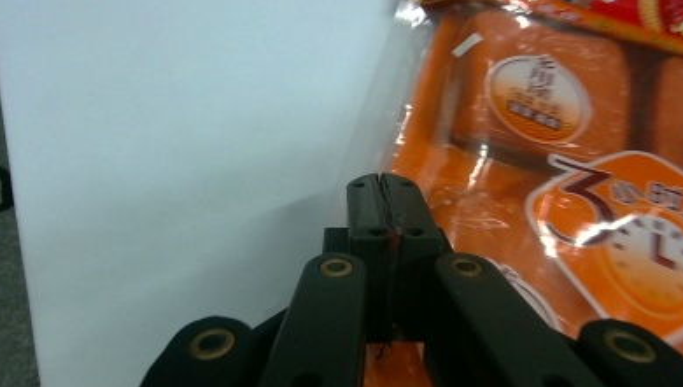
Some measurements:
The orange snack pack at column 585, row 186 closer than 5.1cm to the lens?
no
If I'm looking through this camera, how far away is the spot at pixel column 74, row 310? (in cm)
about 11.3cm
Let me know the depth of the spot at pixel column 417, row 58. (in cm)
about 15.2cm
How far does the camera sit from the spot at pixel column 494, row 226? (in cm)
about 10.8cm
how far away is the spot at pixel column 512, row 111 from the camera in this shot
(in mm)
about 128mm
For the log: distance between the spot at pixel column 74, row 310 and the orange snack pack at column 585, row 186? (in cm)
about 16.0cm
